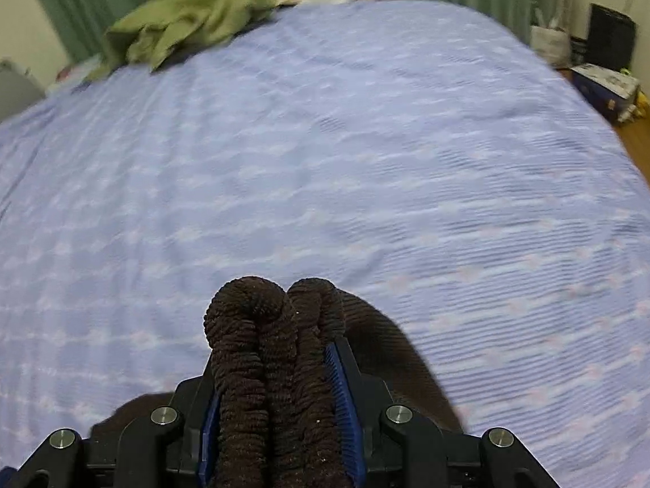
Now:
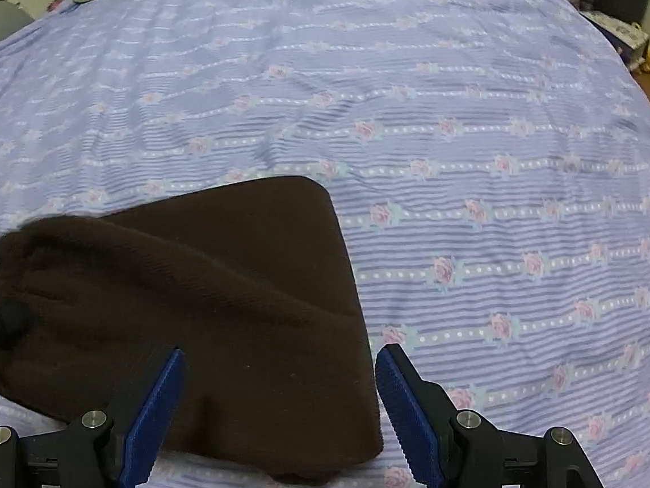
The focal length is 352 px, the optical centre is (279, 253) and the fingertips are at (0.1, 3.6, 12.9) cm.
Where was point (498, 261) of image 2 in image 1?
[507, 399]
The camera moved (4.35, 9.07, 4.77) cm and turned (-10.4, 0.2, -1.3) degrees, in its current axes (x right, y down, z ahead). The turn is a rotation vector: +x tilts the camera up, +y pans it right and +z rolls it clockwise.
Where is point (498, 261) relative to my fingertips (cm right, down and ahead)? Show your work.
In image 1: (507, 399)
Lens distortion: too large to triangulate
Depth ≈ 24.4 cm
Right of the camera ≈ 17.8 cm
Down from the camera ≈ 0.7 cm
From the fingertips = (right, down, depth) - fingertips = (17.8, 0.7, 24.4) - (0.1, 3.6, 12.9) = (17.7, -2.9, 11.5) cm
Between the fingers? no
